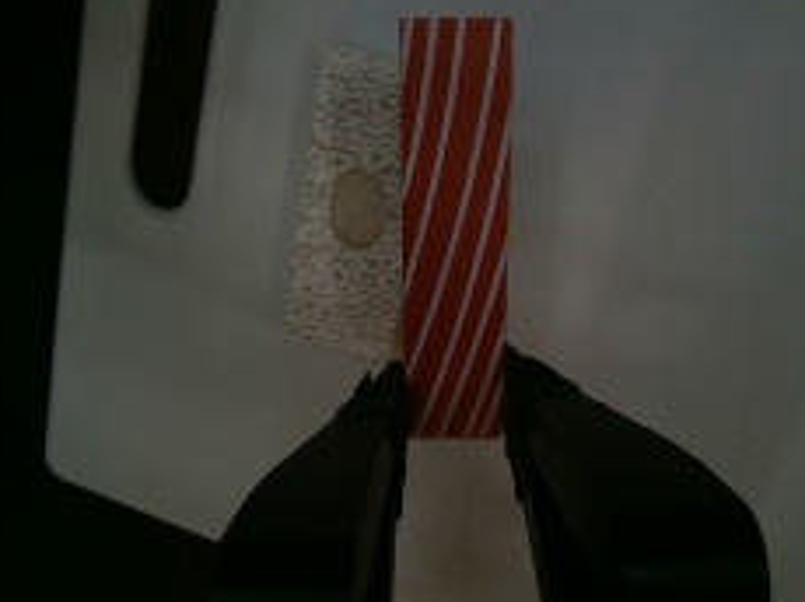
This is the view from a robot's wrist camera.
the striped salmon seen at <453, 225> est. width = 0.024 m.
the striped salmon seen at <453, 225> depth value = 0.130 m.
